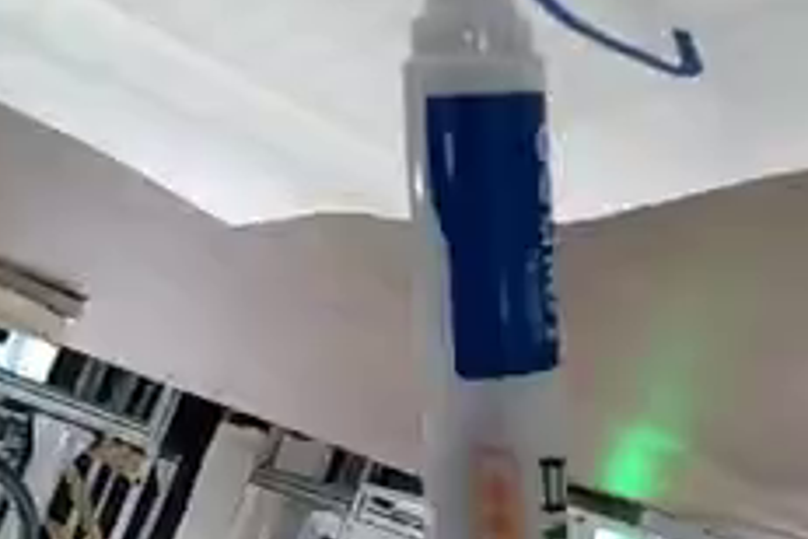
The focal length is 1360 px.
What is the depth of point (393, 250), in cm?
38.9
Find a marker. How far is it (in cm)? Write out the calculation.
Position in the image: (473, 75)
Edge pixels: (426, 447), (562, 440)
Apparent size = √((562 − 426)² + (447 − 440)²) = 136 px
Real size ≈ 1.3 cm
Distance from the camera = focal length × real size ÷ apparent size = 1360 × 1.3 ÷ 136 = 13.0 cm
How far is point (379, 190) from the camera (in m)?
0.284
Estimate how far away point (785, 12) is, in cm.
14.7
